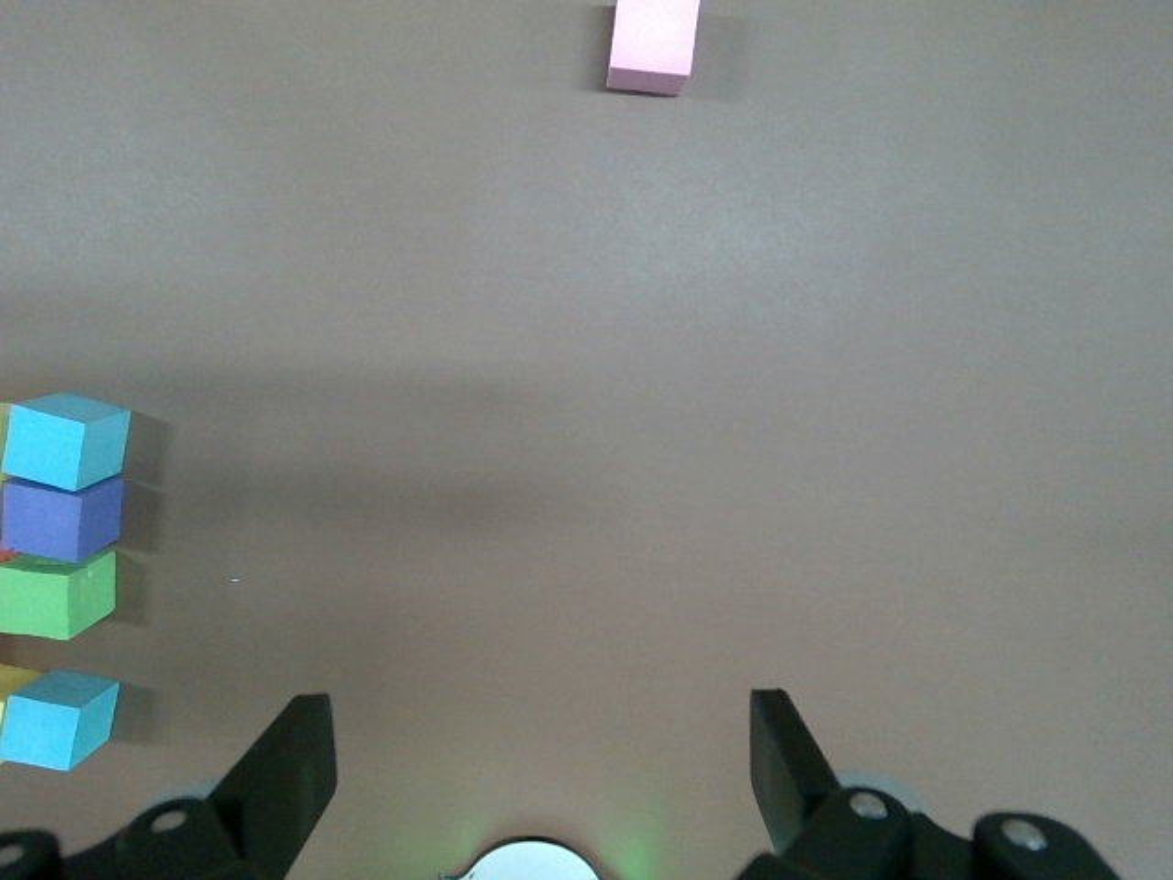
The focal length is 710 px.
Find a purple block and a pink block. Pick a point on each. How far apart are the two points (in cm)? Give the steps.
Purple block: at (55, 523), depth ≈ 57.9 cm
Pink block: at (653, 41), depth ≈ 50.5 cm
Gap in the image plane ≈ 60.1 cm
Depth gap = 57.9 - 50.5 = 7.4 cm
Distance = √(gap in the image plane² + depth gap²) = √(60.1² + 7.4²) = 60.6 cm
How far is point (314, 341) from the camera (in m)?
0.609
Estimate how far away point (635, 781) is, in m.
0.703
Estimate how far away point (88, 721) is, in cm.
63.9
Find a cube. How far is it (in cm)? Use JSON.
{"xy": [66, 439], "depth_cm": 56.2}
